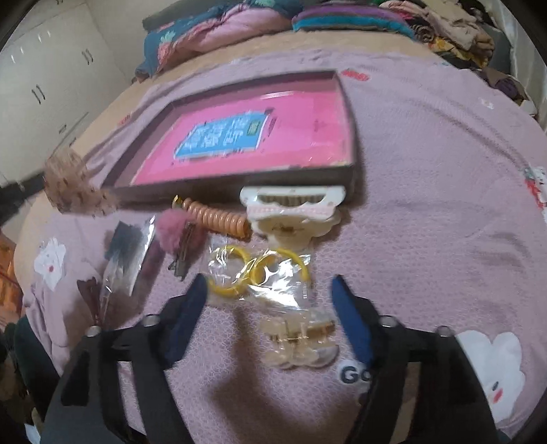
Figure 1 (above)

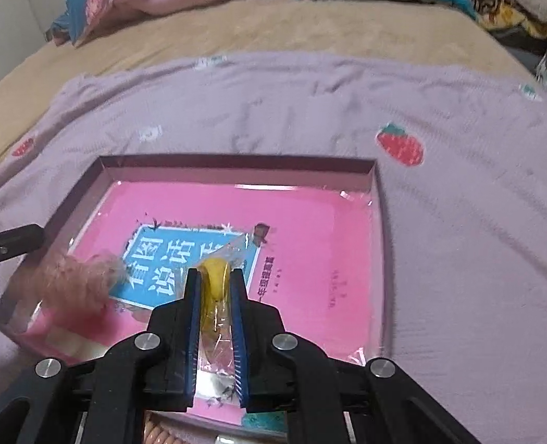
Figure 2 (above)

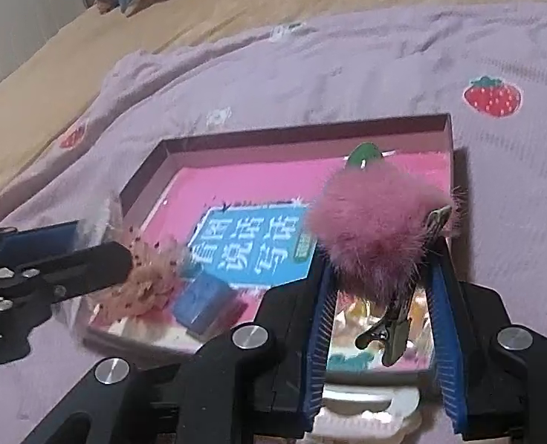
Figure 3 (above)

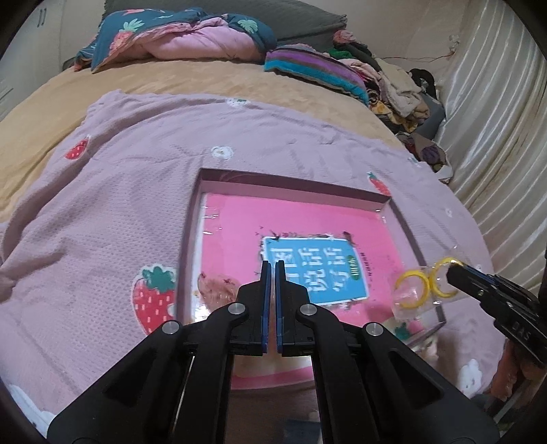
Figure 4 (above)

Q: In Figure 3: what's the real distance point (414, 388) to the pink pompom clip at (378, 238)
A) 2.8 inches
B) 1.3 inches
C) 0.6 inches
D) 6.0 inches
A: D
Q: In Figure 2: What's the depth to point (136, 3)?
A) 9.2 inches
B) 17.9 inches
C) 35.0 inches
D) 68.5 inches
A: C
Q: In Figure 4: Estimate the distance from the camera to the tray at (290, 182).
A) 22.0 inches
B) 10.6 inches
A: B
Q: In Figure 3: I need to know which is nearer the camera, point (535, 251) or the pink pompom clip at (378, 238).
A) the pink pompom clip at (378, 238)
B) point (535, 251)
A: A
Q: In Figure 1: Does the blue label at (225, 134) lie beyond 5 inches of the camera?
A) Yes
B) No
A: A
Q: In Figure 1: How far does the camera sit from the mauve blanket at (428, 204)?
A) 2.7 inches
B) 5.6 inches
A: B
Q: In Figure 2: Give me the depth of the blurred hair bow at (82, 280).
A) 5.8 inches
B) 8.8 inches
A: B
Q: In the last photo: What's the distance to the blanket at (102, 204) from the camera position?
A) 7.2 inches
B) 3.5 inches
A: A
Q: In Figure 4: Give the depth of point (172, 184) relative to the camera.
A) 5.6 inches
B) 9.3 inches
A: B
